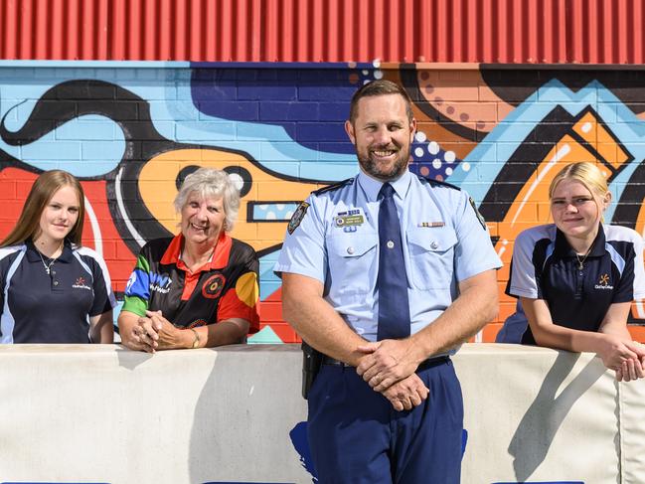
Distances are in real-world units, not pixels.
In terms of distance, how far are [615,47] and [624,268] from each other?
2763mm

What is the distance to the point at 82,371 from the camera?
2.54 meters

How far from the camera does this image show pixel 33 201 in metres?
3.16

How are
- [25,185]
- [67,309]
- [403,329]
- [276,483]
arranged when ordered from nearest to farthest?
1. [403,329]
2. [276,483]
3. [67,309]
4. [25,185]

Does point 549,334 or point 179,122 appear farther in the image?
point 179,122

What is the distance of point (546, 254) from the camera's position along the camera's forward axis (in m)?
2.77

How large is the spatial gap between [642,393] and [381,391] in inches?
53.1

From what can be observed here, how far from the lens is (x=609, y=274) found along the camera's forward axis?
2707mm

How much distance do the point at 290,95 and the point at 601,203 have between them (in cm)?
258

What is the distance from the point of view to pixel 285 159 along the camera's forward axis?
469cm

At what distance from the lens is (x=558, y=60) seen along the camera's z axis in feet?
15.6

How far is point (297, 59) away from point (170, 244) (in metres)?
2.31

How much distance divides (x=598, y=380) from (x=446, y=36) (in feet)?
9.97

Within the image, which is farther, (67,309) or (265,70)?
(265,70)

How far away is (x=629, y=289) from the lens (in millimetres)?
2719

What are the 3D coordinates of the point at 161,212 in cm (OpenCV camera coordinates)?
(-118, -22, 467)

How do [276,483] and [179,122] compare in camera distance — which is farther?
[179,122]

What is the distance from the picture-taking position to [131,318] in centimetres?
271

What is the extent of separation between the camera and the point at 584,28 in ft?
15.8

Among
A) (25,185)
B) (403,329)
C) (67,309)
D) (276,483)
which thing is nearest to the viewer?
(403,329)

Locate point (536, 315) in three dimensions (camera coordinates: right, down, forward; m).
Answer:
(0.90, 0.31, 2.68)

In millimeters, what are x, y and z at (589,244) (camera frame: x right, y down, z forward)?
(1164, 13, 2766)

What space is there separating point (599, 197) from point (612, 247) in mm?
228
